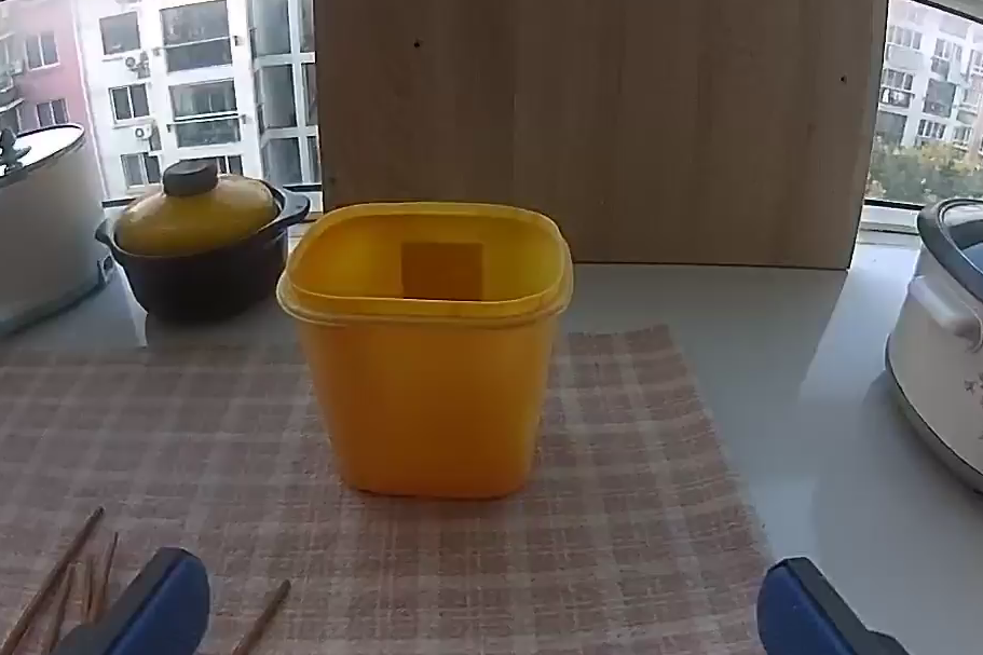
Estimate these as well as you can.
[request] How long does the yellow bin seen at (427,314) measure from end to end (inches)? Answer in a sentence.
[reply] From one end to the other, the yellow bin seen at (427,314) is roughly 6.9 in.
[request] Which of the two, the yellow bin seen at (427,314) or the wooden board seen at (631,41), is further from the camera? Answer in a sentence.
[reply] Checking the yellow bin seen at (427,314) against the wooden board seen at (631,41), the farther from the camera turns out to be the wooden board.
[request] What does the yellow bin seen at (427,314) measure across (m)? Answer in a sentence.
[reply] The estimated width of the yellow bin seen at (427,314) is 0.123 m.
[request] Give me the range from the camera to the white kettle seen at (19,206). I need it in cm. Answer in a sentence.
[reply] The white kettle seen at (19,206) lies at roughly 48.4 cm from the camera.
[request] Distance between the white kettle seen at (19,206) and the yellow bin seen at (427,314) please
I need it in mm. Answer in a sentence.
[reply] The white kettle seen at (19,206) and the yellow bin seen at (427,314) are 448 mm apart.
